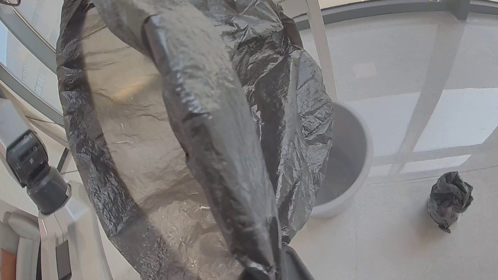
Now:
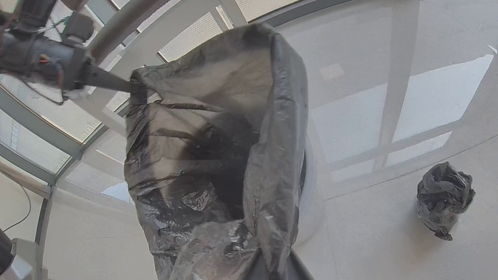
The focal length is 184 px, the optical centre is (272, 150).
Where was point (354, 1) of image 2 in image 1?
[402, 13]
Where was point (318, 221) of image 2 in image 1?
[347, 202]
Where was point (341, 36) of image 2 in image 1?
[387, 46]
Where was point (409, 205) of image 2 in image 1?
[422, 202]
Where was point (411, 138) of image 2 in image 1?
[432, 149]
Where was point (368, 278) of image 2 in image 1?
[380, 254]
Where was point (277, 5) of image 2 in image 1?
[330, 3]
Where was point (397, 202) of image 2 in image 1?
[412, 198]
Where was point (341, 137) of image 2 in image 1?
[375, 137]
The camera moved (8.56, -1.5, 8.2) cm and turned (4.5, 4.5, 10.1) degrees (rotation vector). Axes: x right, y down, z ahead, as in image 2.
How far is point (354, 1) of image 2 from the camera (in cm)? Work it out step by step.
Match in image 1: (402, 13)
Lens distortion: too large to triangulate
Estimated depth ≈ 74.4 cm
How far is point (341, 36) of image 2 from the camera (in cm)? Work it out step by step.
Match in image 1: (387, 46)
Lens distortion: too large to triangulate
Estimated depth ≈ 63.7 cm
